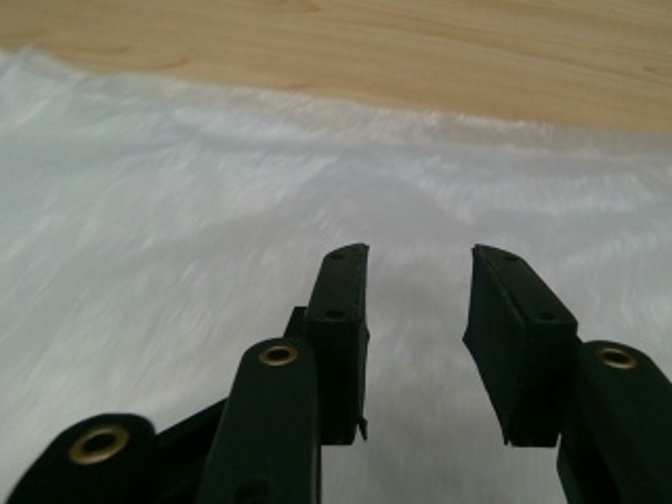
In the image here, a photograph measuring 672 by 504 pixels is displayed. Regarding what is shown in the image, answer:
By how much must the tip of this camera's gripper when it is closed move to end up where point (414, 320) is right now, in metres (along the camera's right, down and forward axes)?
(0.007, 0.014, 0.041)

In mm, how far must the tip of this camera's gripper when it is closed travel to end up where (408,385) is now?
45

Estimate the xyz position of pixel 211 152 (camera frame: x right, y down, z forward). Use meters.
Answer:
(-0.053, -0.043, 0.202)

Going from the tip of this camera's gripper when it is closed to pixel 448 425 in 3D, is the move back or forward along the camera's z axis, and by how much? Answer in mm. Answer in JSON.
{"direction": "forward", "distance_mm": 23}

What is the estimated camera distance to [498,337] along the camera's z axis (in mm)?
83

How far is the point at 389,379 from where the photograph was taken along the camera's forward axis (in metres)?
0.14

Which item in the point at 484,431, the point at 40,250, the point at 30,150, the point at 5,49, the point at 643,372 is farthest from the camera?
the point at 5,49

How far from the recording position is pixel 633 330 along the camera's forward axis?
144 millimetres

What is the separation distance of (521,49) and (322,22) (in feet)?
0.35

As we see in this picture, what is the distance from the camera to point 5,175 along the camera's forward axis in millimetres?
200

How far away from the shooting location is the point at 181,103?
219mm

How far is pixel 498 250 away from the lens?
10.1 cm

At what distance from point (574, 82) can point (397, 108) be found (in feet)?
0.29

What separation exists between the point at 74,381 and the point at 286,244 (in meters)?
0.08

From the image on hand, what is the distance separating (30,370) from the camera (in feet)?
0.51

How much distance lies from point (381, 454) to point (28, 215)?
162 mm

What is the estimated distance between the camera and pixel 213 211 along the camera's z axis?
0.18 m

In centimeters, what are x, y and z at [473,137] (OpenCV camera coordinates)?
(6.1, -5.0, 19.5)

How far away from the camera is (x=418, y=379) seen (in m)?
0.14

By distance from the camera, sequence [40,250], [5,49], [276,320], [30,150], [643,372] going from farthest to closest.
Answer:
[5,49] → [30,150] → [40,250] → [276,320] → [643,372]

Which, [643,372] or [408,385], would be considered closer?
[643,372]

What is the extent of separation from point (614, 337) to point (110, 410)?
0.537ft

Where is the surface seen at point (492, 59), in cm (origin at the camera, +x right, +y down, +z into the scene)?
(8.0, -9.8, 22.5)

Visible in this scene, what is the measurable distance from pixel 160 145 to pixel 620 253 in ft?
0.63

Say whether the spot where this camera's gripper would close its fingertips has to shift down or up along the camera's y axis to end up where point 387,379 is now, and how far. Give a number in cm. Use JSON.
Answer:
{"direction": "down", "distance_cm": 3.1}

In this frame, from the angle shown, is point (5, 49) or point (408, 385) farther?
point (5, 49)

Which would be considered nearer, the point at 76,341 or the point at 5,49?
the point at 76,341
